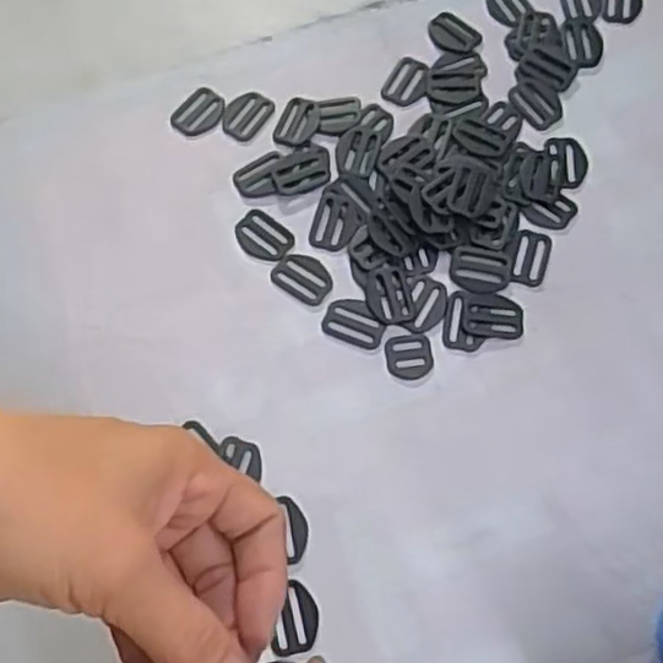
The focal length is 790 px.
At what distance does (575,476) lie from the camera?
387mm

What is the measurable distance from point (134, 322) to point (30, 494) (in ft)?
0.749

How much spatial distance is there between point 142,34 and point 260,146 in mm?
108

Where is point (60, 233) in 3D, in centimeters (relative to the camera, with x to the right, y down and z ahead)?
(-15.3, -5.5, 44.5)

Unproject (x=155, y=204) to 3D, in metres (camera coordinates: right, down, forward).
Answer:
(-0.100, -0.072, 0.448)

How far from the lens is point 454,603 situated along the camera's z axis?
1.222ft

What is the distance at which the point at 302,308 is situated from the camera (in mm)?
424

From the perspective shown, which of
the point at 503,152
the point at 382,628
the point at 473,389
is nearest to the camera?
the point at 382,628

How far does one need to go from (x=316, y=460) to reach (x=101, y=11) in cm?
31.3

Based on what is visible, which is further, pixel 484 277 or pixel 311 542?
pixel 484 277

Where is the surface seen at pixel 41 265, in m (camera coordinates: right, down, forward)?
(-0.161, -0.037, 0.437)

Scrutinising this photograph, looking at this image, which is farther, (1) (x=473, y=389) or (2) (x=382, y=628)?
(1) (x=473, y=389)

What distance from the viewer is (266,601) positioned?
242 mm

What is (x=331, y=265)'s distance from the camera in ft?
1.413

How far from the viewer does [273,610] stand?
24.1cm

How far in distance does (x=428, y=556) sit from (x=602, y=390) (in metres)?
0.121

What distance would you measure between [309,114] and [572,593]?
0.292 meters

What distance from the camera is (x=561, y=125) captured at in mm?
455

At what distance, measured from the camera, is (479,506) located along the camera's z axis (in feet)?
1.266

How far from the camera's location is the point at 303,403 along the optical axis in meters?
0.407

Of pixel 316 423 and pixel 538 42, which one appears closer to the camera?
pixel 316 423

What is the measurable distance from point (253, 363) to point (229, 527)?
171 mm

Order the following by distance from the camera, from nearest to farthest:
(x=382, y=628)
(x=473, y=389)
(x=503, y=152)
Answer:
(x=382, y=628) < (x=473, y=389) < (x=503, y=152)
